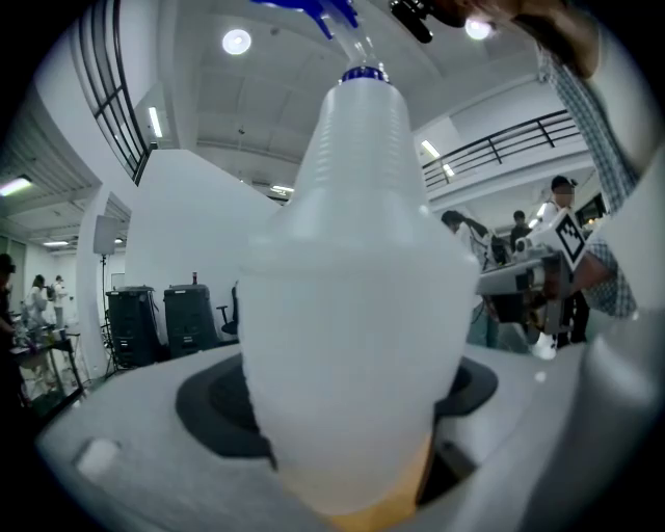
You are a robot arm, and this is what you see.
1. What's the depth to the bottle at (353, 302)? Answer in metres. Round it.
about 0.07 m
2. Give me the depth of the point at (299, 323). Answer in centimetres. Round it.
about 7 cm
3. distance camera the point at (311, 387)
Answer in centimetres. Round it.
about 7 cm
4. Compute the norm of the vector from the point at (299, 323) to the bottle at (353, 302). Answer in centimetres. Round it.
about 3 cm
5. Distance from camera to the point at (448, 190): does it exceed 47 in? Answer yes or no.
yes
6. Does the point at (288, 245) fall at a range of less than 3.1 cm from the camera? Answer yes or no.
no
